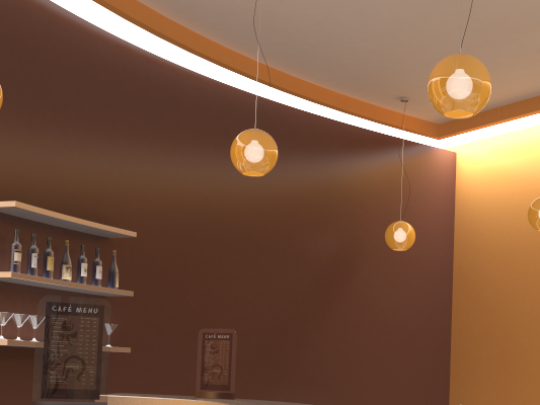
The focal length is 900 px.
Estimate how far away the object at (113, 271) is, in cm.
670.6
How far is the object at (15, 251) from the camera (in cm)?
578.3
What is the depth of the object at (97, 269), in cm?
654.8
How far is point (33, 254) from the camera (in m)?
5.907
